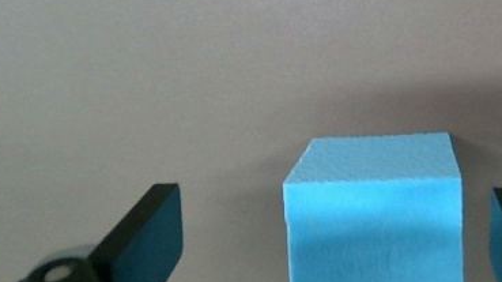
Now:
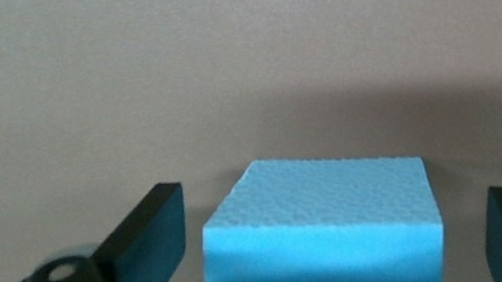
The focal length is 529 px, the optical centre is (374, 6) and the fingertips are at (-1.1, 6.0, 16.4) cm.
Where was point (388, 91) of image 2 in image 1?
[419, 81]
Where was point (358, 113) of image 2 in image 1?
[396, 100]
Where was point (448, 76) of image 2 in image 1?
[468, 67]
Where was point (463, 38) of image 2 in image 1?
[479, 34]
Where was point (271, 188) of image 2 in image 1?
[329, 157]
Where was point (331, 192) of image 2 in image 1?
[375, 158]
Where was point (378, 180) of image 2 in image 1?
[413, 149]
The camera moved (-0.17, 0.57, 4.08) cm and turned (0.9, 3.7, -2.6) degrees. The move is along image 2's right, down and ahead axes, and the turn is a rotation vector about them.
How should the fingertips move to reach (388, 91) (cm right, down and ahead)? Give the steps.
Same point in image 1: (419, 81)
Lens distortion: small
Without the rotation = (419, 81) rotated by (-0.9, -3.7, 2.6) degrees = (381, 90)
Shift in x = 381 - 388 = -7 px, too small to triangulate
Depth ≈ 18.5 cm
Right of the camera = (x - centre x) × depth / focal length = (388 - 374) × 18.5 / 529 = 0.5 cm
Down from the camera = (y - centre y) × depth / focal length = (91 - 6) × 18.5 / 529 = 3.0 cm
From the fingertips = (right, down, depth) - fingertips = (0.5, 3.0, 18.5) - (-1.1, 6.0, 16.4) = (1.6, -3.0, 2.1) cm
Is that point where the fingertips would close? no
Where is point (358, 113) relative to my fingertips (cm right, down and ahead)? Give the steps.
Same point in image 1: (396, 100)
Lens distortion: small
Without the rotation = (396, 100) rotated by (-0.9, -3.7, 2.6) degrees = (357, 109)
Shift in y = 109 - 113 = -4 px, too small to triangulate
Depth ≈ 18.5 cm
Right of the camera = (x - centre x) × depth / focal length = (358 - 374) × 18.5 / 529 = -0.6 cm
Down from the camera = (y - centre y) × depth / focal length = (113 - 6) × 18.5 / 529 = 3.7 cm
From the fingertips = (right, down, depth) - fingertips = (-0.6, 3.7, 18.5) - (-1.1, 6.0, 16.4) = (0.5, -2.3, 2.1) cm
Is that point where the fingertips would close? no
